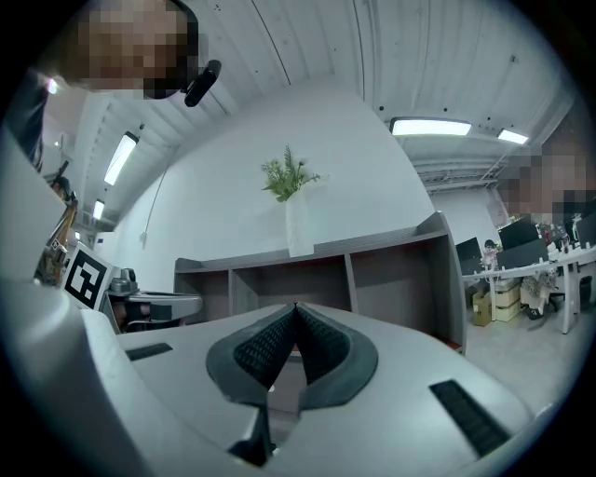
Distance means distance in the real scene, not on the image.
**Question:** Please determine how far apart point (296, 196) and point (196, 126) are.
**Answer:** 1995 mm or so.

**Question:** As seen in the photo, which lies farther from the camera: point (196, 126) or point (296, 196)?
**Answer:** Point (196, 126) is more distant.

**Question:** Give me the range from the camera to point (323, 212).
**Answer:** Point (323, 212) sits about 483 mm away.

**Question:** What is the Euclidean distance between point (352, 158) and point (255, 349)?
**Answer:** Straight line: 638 mm.

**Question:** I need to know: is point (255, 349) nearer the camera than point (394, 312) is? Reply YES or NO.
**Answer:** YES

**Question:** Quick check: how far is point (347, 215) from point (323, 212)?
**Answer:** Somewhere around 84 mm.

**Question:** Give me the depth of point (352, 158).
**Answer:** Point (352, 158) sits about 517 mm away.

